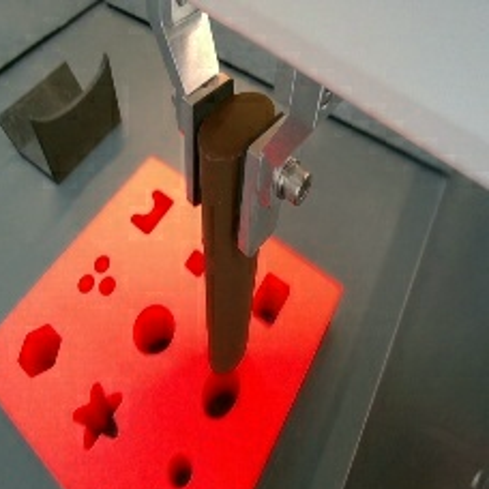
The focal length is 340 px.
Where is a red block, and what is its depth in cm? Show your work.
Location: (129, 417)
Opposite edges: (34, 286), (271, 446)
Apparent span = √((271 − 34)² + (446 − 286)²) = 286 px
Physical span ≈ 22.9 cm
Depth = focal length × physical span / apparent span = 340 × 22.9 / 286 = 27.2 cm
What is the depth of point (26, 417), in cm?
25.3
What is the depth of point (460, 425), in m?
0.201
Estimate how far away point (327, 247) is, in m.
0.375
